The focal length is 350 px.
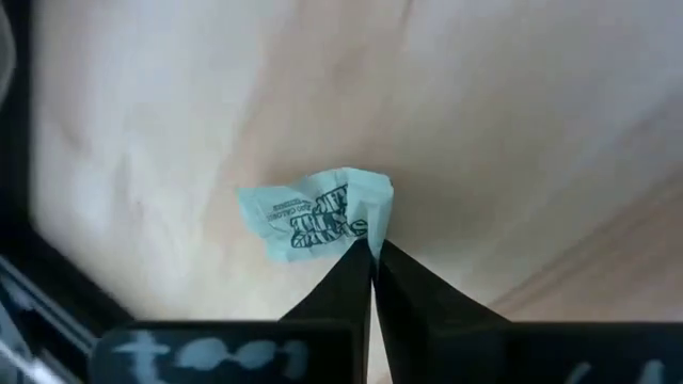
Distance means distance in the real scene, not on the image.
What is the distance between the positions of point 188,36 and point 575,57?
108 millimetres

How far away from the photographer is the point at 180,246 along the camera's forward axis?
0.494 ft

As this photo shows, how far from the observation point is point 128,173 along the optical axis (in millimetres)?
145

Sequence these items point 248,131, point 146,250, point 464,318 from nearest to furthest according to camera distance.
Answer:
point 464,318
point 248,131
point 146,250

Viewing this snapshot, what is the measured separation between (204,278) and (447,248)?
0.352 ft

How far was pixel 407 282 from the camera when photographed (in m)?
0.075

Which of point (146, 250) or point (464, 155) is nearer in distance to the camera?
point (464, 155)

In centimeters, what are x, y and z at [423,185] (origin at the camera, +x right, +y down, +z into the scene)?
(2.3, -0.3, 9.9)

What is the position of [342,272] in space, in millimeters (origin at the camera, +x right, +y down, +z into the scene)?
(0, 18, 80)

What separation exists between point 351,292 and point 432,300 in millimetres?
16

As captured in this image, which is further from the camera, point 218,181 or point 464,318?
point 218,181

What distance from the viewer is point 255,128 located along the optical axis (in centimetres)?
11.3

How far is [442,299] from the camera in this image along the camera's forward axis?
0.221ft

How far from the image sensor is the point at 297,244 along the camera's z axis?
0.396 ft

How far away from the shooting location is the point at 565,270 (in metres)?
0.092

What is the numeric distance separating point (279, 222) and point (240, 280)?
41mm

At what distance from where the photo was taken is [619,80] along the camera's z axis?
7.4cm

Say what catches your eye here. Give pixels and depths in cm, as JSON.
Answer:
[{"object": "crumpled pale green Stevia packet", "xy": [315, 213], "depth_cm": 11.4}]
